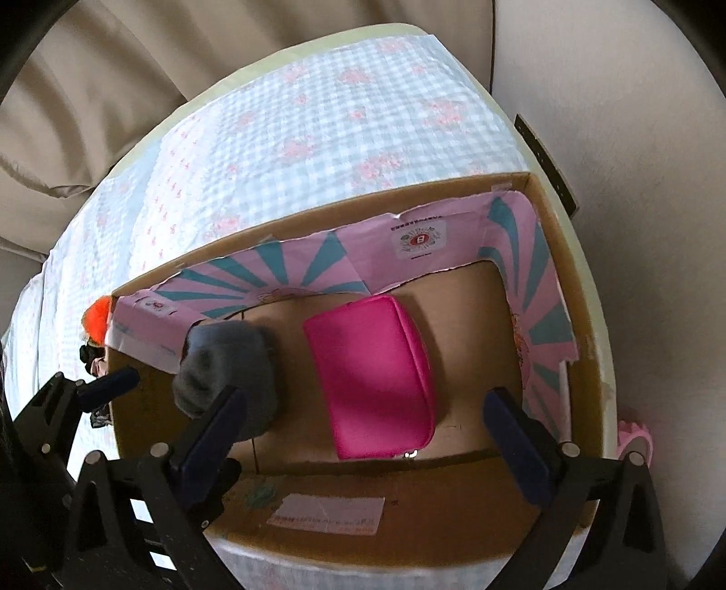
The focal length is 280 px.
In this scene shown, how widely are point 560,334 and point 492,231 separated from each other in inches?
2.78

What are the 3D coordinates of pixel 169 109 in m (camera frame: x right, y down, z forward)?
(-0.532, -0.545, 0.469)

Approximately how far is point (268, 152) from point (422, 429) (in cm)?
31.7

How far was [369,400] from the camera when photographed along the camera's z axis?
0.510ft

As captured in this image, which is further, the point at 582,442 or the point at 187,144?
the point at 187,144

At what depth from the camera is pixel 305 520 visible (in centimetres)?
11.9

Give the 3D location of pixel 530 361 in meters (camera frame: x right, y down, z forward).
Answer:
(0.097, 0.031, 0.140)

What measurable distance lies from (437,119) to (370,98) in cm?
9.0

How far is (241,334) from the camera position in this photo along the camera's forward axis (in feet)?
0.585

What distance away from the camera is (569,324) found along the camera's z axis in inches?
3.53

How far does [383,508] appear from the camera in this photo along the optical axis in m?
0.125

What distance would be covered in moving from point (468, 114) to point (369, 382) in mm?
275

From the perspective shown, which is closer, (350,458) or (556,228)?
(556,228)

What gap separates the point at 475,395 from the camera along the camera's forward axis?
0.166 m

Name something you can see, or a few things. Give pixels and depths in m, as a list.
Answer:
- pouch (370,377): 0.158 m

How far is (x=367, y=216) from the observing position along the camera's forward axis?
0.414ft

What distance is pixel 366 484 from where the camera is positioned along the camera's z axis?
15.6cm

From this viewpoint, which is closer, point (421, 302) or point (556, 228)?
point (556, 228)
